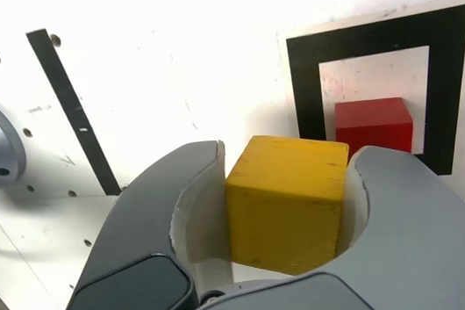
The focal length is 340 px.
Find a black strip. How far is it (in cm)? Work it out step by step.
Location: (39, 40)
Edge pixels: (35, 31), (114, 194)
Apparent span = sqrt((114 - 35)^2 + (194 - 31)^2) = 181 px
True span ≈ 14.8 cm
Distance from the camera = focal length * true span / apparent span = 340 * 14.8 / 181 = 27.8 cm
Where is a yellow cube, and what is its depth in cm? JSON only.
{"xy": [299, 209], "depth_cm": 10.8}
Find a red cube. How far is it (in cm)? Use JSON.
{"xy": [381, 123], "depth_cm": 18.7}
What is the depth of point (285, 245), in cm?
11.6
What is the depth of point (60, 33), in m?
0.250
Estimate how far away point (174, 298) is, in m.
0.065
